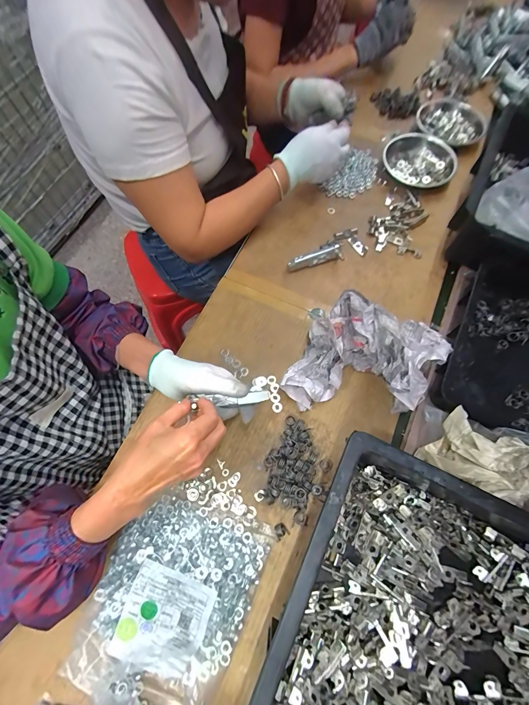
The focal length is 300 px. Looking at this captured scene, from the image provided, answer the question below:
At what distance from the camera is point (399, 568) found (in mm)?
353

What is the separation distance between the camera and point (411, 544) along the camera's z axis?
14.07 inches

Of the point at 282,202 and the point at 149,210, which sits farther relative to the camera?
the point at 282,202

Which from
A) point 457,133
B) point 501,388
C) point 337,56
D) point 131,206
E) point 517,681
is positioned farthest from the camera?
point 337,56

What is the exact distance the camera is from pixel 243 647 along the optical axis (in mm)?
360

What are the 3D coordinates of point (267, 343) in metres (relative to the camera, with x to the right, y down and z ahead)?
(0.005, -0.015, 0.499)

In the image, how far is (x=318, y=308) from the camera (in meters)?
0.517

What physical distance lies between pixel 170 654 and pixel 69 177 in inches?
62.38

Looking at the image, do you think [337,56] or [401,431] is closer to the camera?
[401,431]

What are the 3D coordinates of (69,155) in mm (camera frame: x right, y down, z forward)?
(-765, -774, 1174)

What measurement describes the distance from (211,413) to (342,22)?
105.5 centimetres

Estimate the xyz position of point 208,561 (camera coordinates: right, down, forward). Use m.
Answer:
(-0.071, 0.263, 0.377)

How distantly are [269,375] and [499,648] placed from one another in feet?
1.361

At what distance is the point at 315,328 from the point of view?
49.0 centimetres

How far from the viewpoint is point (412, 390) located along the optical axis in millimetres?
368

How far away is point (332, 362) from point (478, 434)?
0.200 metres

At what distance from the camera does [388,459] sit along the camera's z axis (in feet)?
1.101

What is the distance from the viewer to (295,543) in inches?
15.64

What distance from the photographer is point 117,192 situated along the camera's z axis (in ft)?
1.720

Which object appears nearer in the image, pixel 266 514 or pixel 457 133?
pixel 266 514

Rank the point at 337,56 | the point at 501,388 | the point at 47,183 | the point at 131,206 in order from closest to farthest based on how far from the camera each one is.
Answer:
1. the point at 501,388
2. the point at 131,206
3. the point at 337,56
4. the point at 47,183

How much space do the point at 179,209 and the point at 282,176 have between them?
7.04 inches

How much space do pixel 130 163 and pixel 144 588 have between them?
1.774ft
